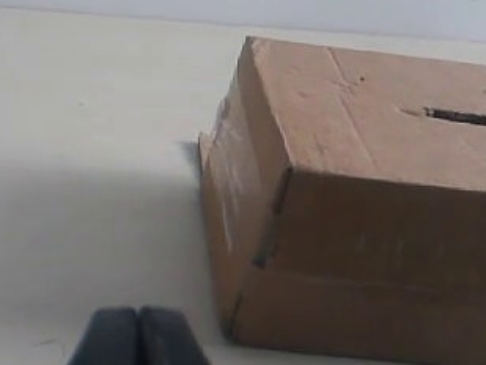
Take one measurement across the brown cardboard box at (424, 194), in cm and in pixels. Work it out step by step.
Physical size: about 16.2 cm
Edge pixels: (406, 361), (440, 62)
Size in the image = sqrt((440 - 406)^2 + (361 - 62)^2) = 301 px
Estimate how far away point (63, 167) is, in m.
0.49
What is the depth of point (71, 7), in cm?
68.7
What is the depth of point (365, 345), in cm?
37.4
